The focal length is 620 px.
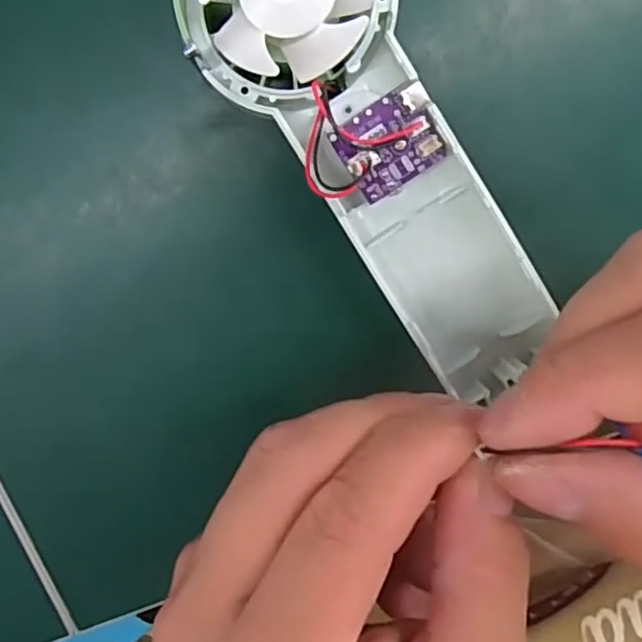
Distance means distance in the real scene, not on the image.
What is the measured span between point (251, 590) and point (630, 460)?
0.268 feet

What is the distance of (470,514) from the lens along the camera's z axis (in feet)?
0.49

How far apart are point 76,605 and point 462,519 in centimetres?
17.6

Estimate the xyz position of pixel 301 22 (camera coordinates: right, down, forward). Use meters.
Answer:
(-0.005, -0.080, 0.162)

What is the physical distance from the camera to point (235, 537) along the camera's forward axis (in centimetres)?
14.3

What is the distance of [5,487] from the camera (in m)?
0.23

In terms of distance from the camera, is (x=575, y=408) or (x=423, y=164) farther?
(x=423, y=164)

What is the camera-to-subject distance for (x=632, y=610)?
0.23m

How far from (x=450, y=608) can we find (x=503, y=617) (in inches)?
0.45

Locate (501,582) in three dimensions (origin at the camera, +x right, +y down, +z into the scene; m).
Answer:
(0.038, 0.056, 0.147)

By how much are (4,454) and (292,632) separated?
160mm

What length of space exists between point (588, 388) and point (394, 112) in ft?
0.33

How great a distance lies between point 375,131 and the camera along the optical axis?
0.19 metres

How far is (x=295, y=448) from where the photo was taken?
5.67 inches

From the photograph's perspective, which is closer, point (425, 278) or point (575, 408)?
point (575, 408)

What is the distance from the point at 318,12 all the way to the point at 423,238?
0.08 meters

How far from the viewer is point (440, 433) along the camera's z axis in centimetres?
14.5

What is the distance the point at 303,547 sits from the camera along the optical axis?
0.14m

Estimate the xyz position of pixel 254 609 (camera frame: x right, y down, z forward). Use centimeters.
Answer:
(-1.5, 6.0, 13.6)

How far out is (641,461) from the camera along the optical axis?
135mm
